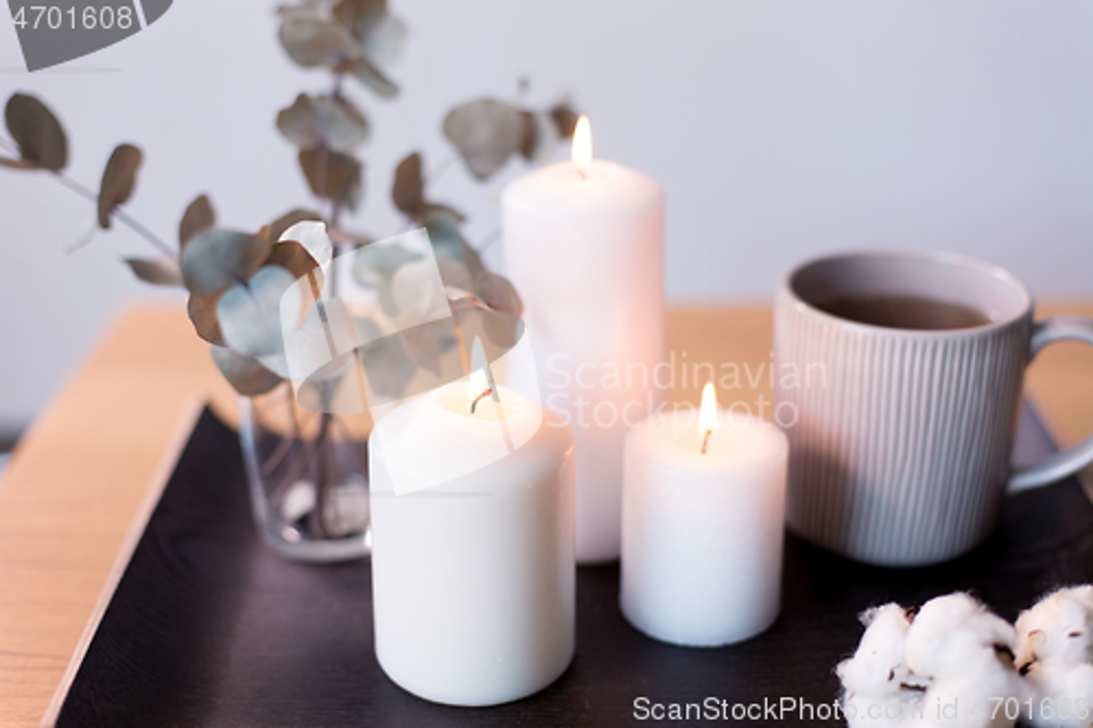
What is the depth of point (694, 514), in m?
0.374
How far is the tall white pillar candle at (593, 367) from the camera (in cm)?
39.2
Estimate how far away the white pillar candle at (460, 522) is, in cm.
34.0
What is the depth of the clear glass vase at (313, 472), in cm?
46.1
